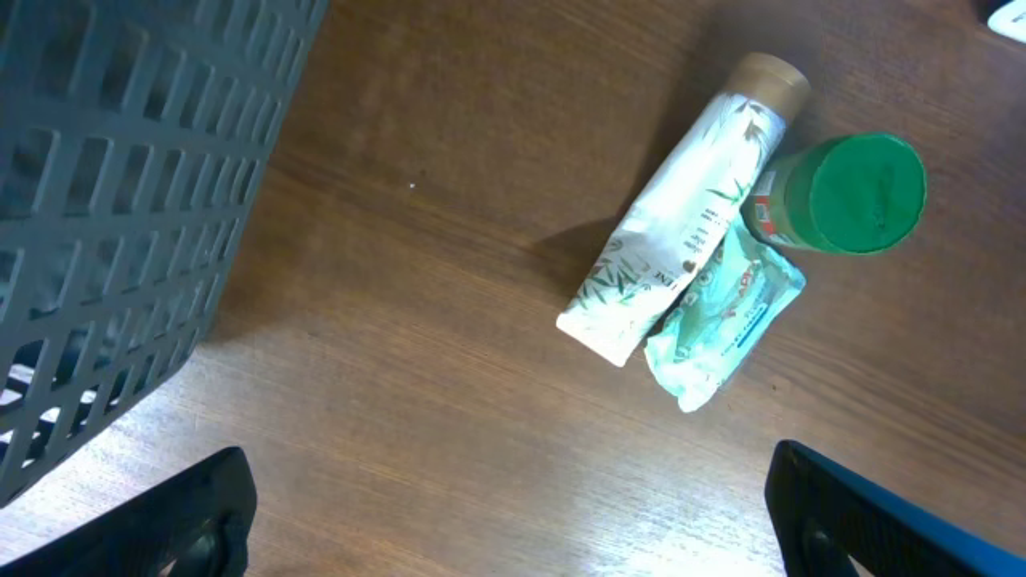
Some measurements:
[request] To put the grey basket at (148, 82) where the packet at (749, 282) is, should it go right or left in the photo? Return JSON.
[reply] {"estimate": "right"}
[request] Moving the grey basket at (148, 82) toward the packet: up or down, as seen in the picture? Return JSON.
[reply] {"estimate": "down"}
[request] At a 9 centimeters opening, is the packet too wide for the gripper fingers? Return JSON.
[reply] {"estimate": false}
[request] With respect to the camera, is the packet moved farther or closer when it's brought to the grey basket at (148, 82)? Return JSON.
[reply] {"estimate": "closer"}
